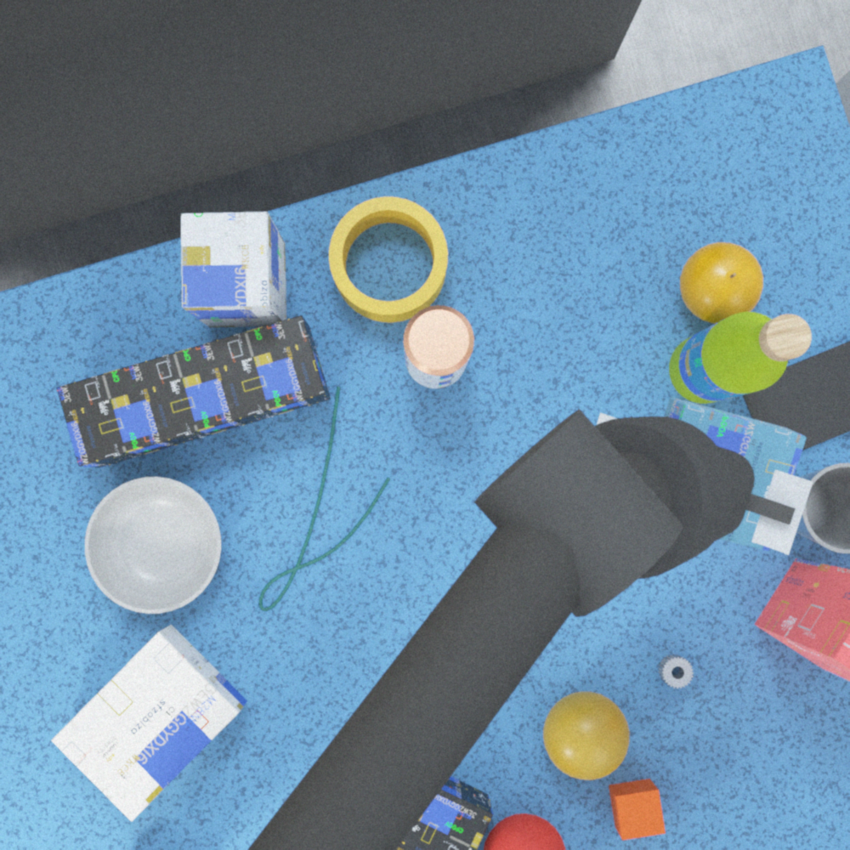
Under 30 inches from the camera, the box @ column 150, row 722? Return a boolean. false
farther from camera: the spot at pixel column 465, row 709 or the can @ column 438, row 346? can @ column 438, row 346
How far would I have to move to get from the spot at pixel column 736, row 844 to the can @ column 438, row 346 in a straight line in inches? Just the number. 19.7
